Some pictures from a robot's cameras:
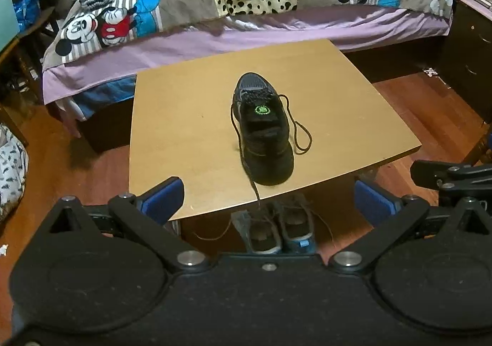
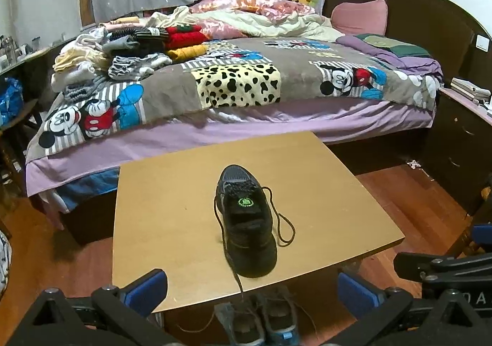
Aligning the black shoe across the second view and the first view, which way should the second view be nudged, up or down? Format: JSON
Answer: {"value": "up"}
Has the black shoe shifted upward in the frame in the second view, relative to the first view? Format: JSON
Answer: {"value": "no"}
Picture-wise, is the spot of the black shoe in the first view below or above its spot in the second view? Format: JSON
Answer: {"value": "above"}
